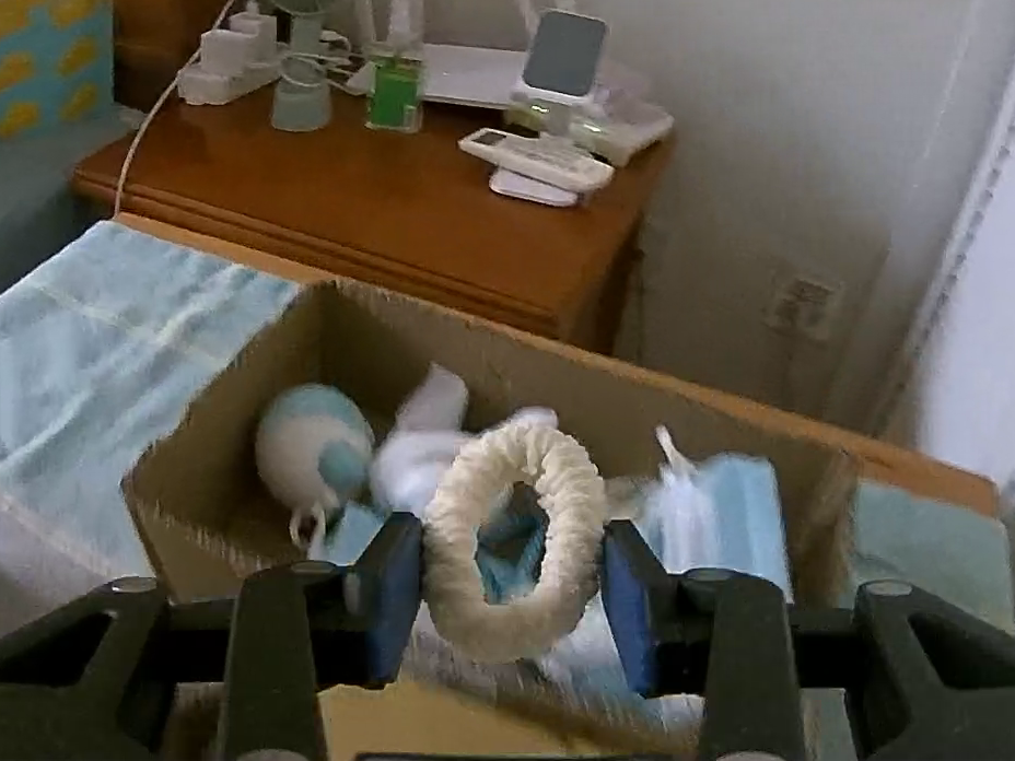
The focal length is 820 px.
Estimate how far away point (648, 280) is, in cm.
100.6
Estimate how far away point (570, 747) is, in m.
0.199
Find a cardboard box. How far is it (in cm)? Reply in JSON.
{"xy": [356, 330], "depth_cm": 34.1}
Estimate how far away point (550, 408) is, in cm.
32.5
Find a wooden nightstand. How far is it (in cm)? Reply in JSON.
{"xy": [380, 207], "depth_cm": 64.5}
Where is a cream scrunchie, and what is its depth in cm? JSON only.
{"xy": [526, 448], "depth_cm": 14.4}
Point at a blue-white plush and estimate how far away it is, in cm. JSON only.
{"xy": [313, 438], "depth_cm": 29.0}
